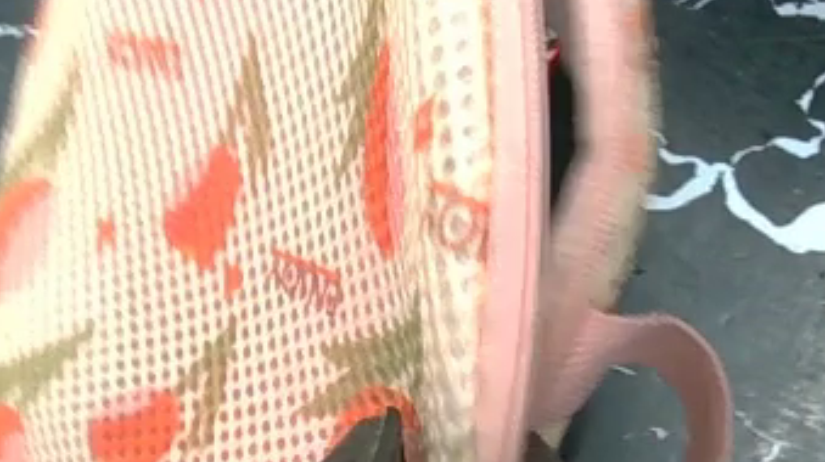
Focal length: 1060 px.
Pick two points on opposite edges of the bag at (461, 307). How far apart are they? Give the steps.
Physical size ≈ 17.7 cm
Opposite edges: (13, 115), (728, 422)
Size in pixels = √((728 - 13)² + (422 - 115)²) = 778 px
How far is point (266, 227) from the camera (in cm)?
17.7
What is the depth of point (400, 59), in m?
0.131
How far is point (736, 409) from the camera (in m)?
0.254
